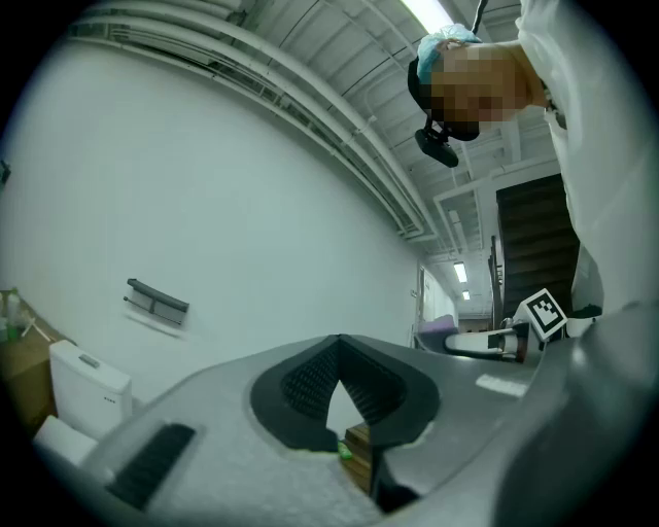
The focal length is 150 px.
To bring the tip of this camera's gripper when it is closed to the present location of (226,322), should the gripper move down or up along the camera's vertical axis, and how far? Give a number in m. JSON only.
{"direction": "down", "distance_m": 0.273}

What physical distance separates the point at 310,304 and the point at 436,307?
10.450 ft

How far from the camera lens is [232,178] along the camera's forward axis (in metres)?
0.804

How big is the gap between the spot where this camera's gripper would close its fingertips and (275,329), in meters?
0.891

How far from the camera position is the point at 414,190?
4.816 feet

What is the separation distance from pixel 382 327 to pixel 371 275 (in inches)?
23.17

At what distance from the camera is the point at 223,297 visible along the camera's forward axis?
69.6cm

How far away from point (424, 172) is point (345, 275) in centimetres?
155.0

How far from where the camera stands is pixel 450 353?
0.567 ft

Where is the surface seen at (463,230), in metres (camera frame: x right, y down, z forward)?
(2.195, -0.497, 2.145)

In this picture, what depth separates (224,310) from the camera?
0.686 m

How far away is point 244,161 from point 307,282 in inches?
37.29

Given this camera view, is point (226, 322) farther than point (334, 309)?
No

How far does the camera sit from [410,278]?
2.235 metres

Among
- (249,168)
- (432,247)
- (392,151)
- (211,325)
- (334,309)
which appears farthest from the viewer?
(432,247)

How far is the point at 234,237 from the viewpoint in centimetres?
78.1

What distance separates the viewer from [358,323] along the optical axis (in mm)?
1317

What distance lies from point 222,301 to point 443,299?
466.1 centimetres

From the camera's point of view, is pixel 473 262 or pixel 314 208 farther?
pixel 473 262

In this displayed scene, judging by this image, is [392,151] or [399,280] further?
[399,280]

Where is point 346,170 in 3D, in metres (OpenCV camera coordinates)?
(0.149, -1.013, 1.620)

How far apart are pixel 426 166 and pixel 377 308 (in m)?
1.702

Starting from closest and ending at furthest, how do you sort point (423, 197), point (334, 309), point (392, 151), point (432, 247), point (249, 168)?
point (249, 168) < point (334, 309) < point (392, 151) < point (423, 197) < point (432, 247)

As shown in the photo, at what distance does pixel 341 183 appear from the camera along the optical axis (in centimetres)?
150.4

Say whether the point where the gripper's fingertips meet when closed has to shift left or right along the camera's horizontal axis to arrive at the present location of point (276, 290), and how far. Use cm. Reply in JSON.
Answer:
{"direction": "left", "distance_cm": 35.1}

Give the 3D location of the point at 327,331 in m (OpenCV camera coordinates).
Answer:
(-0.040, 0.538, 1.089)

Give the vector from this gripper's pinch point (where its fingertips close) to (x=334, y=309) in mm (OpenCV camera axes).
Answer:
(-2, 332, 1056)
